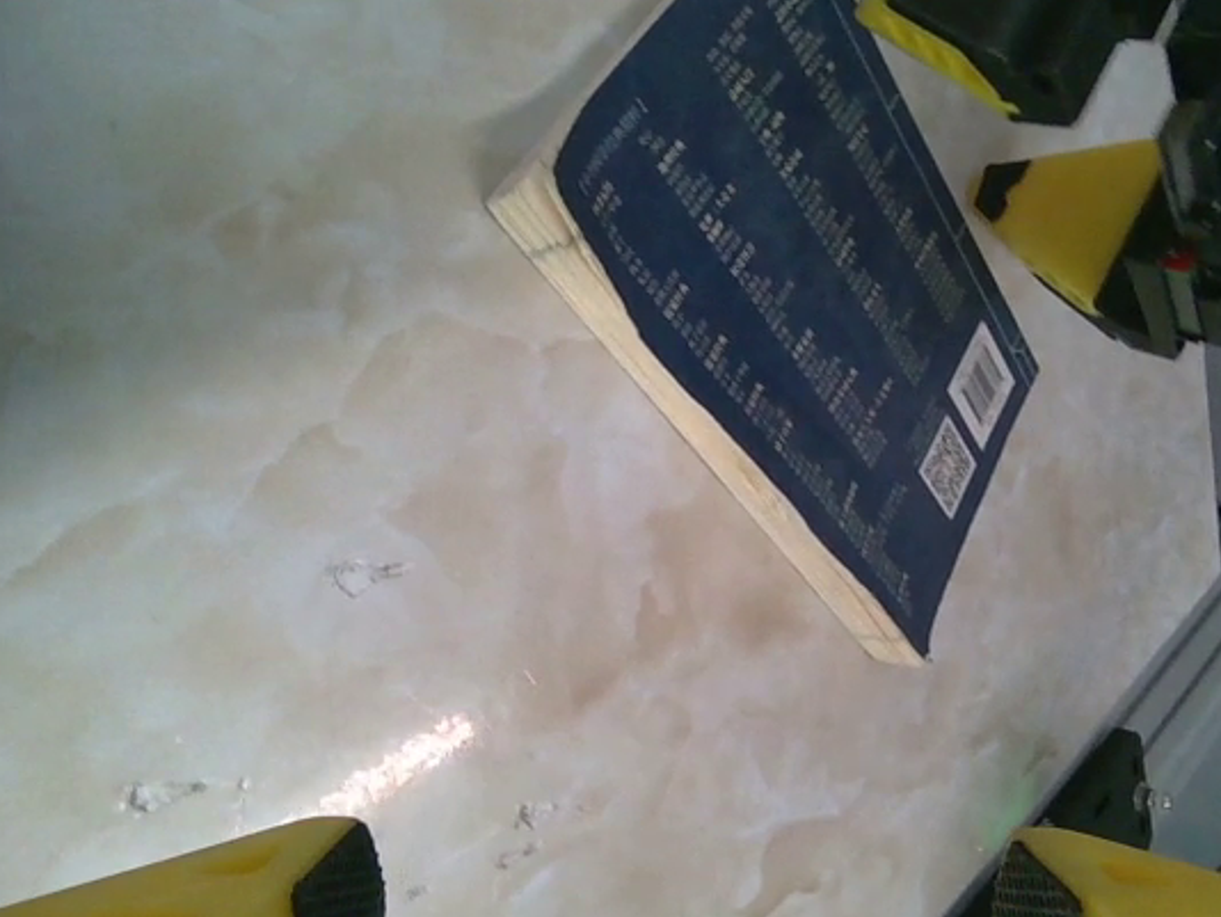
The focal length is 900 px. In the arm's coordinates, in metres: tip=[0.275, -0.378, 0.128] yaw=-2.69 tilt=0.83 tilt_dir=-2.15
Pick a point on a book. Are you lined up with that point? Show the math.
Book: pixel (744, 213)
Going straight down, the gripper lands at: (299, 690)
Error right in the picture ≈ 0.106 m
Error up in the picture ≈ 0.109 m
Picture right, in the arm's axes = (cos(yaw), sin(yaw)) = (cos(-2.69), sin(-2.69)) = (-0.900, -0.436)
Picture up, in the arm's axes = (-sin(yaw), cos(yaw)) = (0.436, -0.900)
Move = error right * picture right + error up * picture up = 0.106 * (-0.900, -0.436) + 0.109 * (0.436, -0.900) = (-0.048, -0.144) m
Goal = tip + move = (0.275, -0.378) + (-0.048, -0.144) = (0.227, -0.522) m
Length of the move = sqrt((-0.048)^2 + (-0.144)^2) = 0.152 m
Lined up (within 0.02 m)? 0.152 >= 0.02, so no
